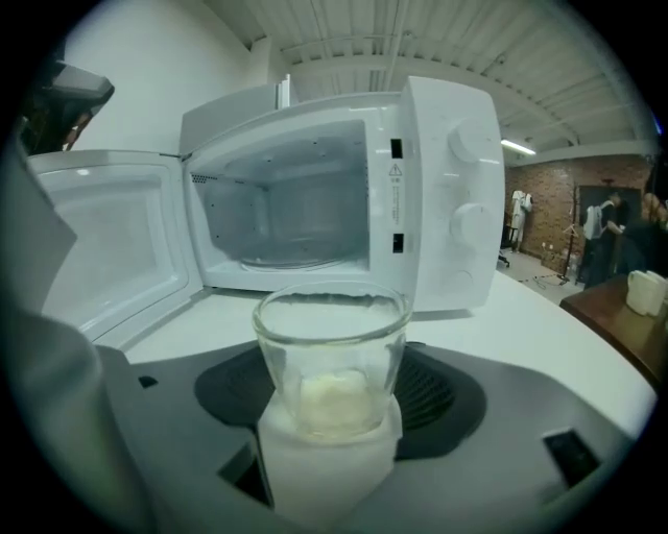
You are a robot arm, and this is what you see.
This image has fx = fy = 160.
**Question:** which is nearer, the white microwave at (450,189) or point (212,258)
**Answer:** Pretty sure it's the white microwave at (450,189).

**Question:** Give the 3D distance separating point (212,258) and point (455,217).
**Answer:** My estimate is 39.6 centimetres.

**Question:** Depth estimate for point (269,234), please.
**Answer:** 46.2 centimetres from the camera.

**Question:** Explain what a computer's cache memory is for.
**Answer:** Cache memory keeps frequently used data close to the processor so it can be accessed faster.

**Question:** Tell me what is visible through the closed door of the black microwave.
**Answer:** The microwave is actually white, and its door is open, showing an empty interior.

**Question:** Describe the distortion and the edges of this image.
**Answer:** The view is curved like a fisheye lens, with dark corners around a rounded frame.

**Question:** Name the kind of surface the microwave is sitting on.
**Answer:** A white tabletop

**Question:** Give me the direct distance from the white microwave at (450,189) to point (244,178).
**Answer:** They're about 40.4 centimetres apart.

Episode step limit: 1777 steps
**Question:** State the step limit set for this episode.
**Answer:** The episode step limit is 1777 steps.

